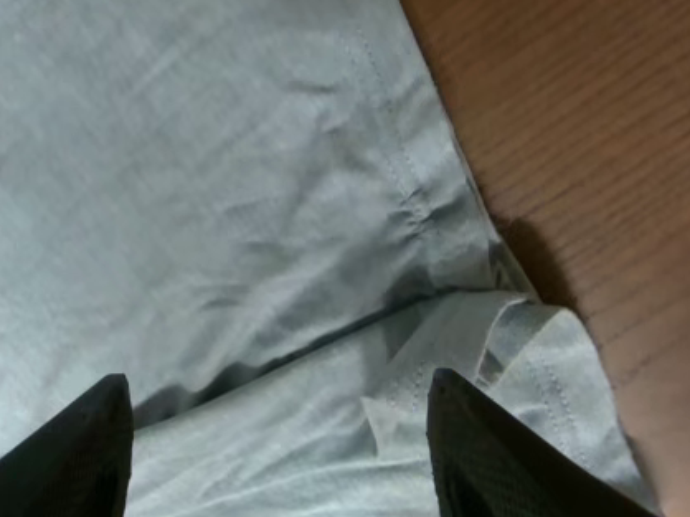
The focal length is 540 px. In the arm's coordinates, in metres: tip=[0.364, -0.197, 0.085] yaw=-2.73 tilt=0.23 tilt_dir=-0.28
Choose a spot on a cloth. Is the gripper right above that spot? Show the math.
Cloth: pixel (109, 170)
Where the gripper would land: (326, 244)
Offset right in the picture: about -0.080 m
Offset up in the picture: about 0.022 m
Picture right, in the arm's axes = (cos(yaw), sin(yaw)) = (cos(-2.73), sin(-2.73)) = (-0.916, -0.400)
Picture up, in the arm's axes = (-sin(yaw), cos(yaw)) = (0.400, -0.916)
Move = offset right * picture right + offset up * picture up = -0.080 * (-0.916, -0.400) + 0.022 * (0.400, -0.916) = (0.082, 0.012) m
New position = tip + move = (0.364, -0.197) + (0.082, 0.012) = (0.446, -0.185) m
Distance to move = sqrt(0.082^2 + 0.012^2) = 0.083 m
Lined up (within 0.02 m)? 0.083 >= 0.02, so no
